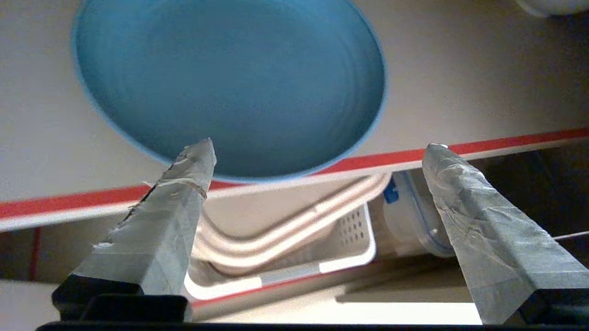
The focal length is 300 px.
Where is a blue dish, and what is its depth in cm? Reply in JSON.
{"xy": [252, 74], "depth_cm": 21.8}
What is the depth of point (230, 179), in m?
0.156
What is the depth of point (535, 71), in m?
0.305
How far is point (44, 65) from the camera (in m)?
0.178
